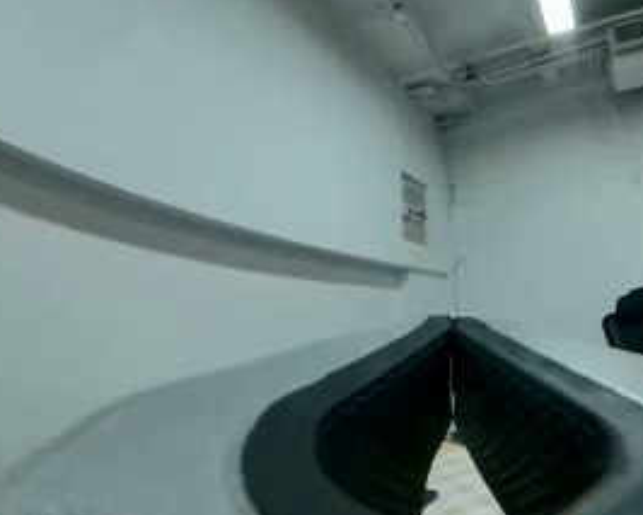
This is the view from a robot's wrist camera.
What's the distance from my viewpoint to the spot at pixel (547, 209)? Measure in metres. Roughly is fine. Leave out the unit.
2.74
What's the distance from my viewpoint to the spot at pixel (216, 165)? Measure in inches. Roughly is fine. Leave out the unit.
62
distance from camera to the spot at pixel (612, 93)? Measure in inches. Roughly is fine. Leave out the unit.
92
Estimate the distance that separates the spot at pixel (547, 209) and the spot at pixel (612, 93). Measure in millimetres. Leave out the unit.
1298
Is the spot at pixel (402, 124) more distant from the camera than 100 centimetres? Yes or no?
yes
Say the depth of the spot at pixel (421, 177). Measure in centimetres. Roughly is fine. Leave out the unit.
301
